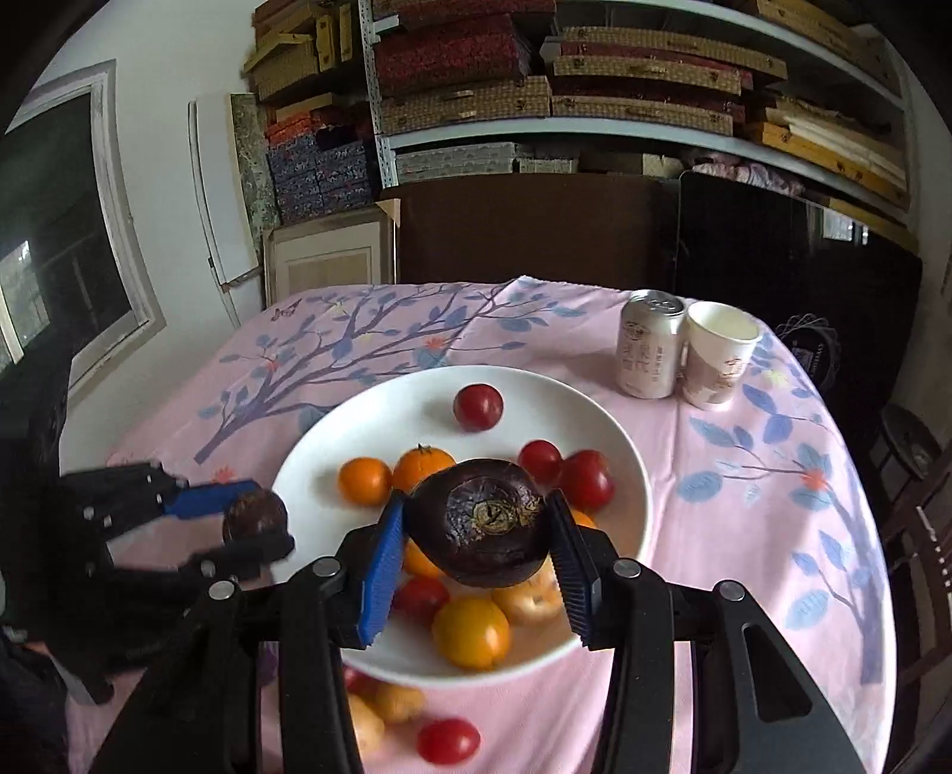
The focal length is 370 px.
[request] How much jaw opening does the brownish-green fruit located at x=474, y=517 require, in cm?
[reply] 4.0 cm.
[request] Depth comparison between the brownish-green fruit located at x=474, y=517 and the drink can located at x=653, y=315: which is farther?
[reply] The drink can.
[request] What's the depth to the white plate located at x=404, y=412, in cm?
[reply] 32.0 cm.
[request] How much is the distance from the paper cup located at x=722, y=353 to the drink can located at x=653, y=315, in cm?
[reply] 6.9 cm.
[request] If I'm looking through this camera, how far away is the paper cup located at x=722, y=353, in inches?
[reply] 10.0 in.
